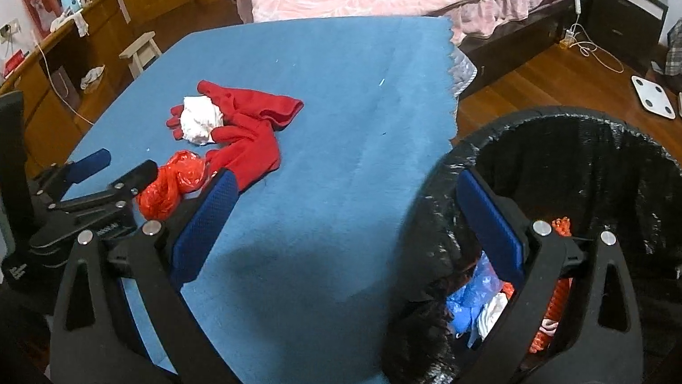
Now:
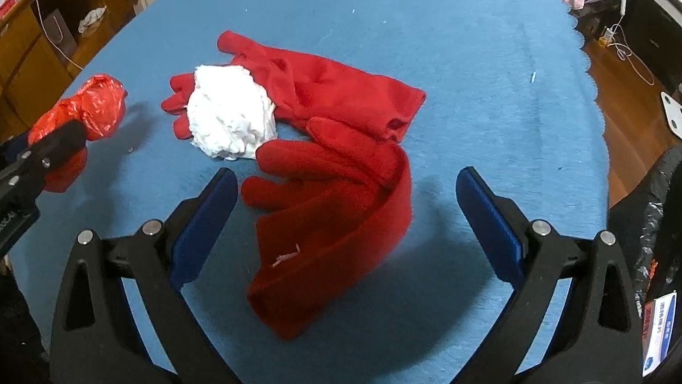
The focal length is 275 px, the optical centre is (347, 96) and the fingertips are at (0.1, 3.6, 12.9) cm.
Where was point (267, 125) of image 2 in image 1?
[217, 122]
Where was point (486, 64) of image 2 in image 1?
[351, 79]
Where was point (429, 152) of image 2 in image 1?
[300, 130]
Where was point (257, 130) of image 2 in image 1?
[212, 124]
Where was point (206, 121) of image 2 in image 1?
[189, 122]
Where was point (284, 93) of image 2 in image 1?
[227, 107]
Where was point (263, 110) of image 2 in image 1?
[215, 114]
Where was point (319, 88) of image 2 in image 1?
[245, 104]
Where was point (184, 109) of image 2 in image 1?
[179, 123]
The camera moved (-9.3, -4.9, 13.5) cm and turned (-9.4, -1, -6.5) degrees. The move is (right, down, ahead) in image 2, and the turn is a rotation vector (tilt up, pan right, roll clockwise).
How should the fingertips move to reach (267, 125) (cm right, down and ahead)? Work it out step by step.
Same point in image 1: (217, 122)
Lens distortion: small
Corrected for the turn = (217, 122) rotated by (9.4, 1, 6.5) degrees = (223, 62)
Parallax in y = 62 − 125 = -63 px
Pixels from centre = 62 − 96 = -34 px
Depth = (focal length × move down − pixels from centre × move ahead) ÷ parallax = (275 × (-4.9) − (-34) × 13.5) ÷ (-63) = (-1347.5 − (-459)) ÷ (-63) = -888.5 ÷ (-63) = 14.1 cm
Right of the camera ≈ -4.3 cm
Down from the camera ≈ 1.6 cm
From the fingertips = (right, down, depth) − fingertips = (-4.3, 1.6, 14.1) − (0.1, 3.6, 12.9) = (-4.4, -2.0, 1.2) cm
Would the fingertips close on that exact spot? no
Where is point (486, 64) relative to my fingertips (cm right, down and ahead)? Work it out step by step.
Same point in image 1: (351, 79)
Lens distortion: too large to triangulate
Depth by eye ≈ 19.4 cm
Right of the camera ≈ 10.9 cm
Down from the camera ≈ -2.5 cm
From the fingertips = (right, down, depth) − fingertips = (10.9, -2.5, 19.4) − (0.1, 3.6, 12.9) = (10.8, -6.1, 6.5) cm
Would the fingertips close on that exact spot? no
